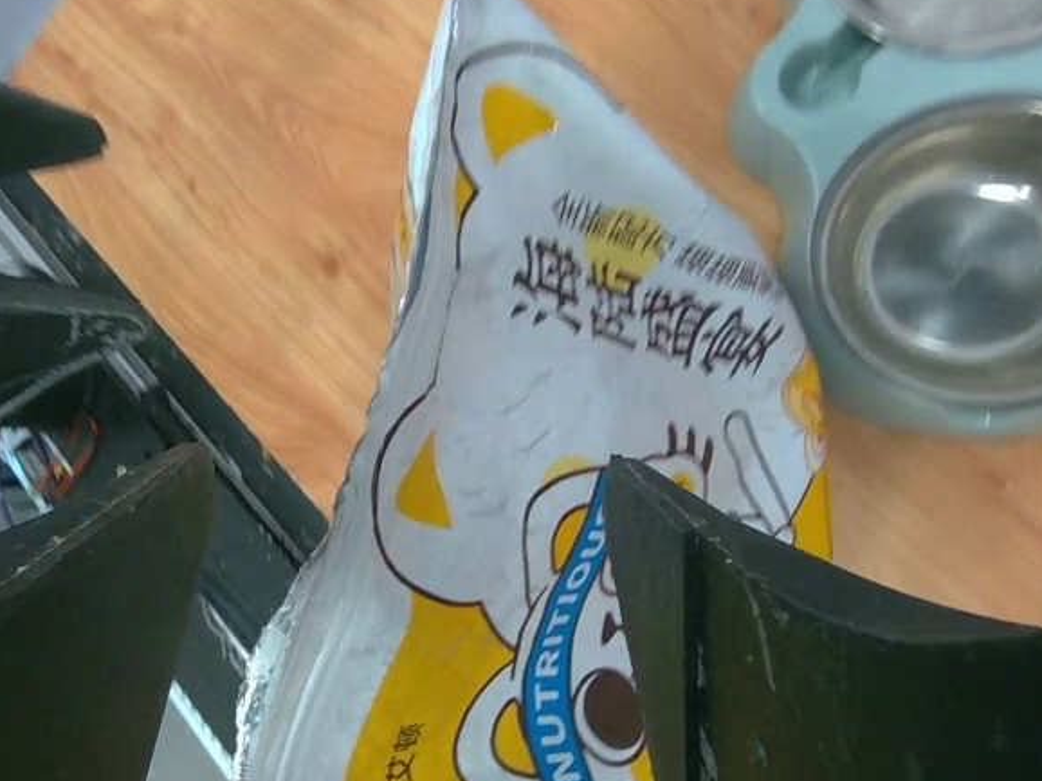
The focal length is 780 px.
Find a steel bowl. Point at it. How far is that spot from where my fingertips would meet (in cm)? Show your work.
Where the fingertips would meet: at (404, 466), depth ≈ 14.9 cm
Steel bowl: at (1003, 240), depth ≈ 34.7 cm
Ahead = object depth - fingertip depth = 34.7 - 14.9 = 19.8 cm
Right of the fingertips ≈ 26.4 cm
Down from the fingertips ≈ -7.8 cm
Total distance = √(ahead² + right² + down²) = √(19.8² + 26.4² + (-7.8)²) = 33.9 cm
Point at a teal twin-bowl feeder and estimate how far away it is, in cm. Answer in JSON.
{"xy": [940, 123], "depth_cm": 32.8}
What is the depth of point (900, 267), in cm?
35.6
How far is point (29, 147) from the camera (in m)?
0.262
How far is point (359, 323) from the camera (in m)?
0.485
